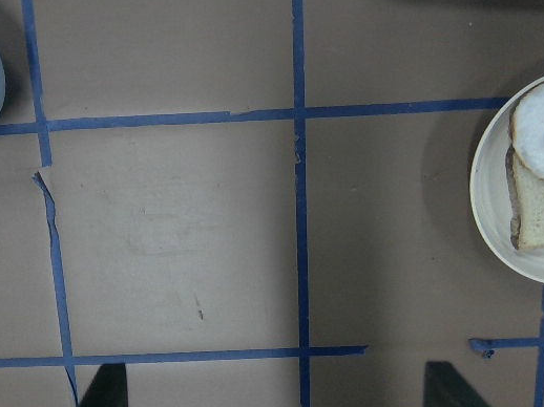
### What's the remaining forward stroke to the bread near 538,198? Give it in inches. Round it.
11 inches

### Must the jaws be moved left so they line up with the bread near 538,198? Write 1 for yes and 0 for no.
0

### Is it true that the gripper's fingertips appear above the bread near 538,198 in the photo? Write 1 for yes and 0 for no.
0

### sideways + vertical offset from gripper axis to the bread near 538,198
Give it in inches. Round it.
10 inches right; 1 inch up

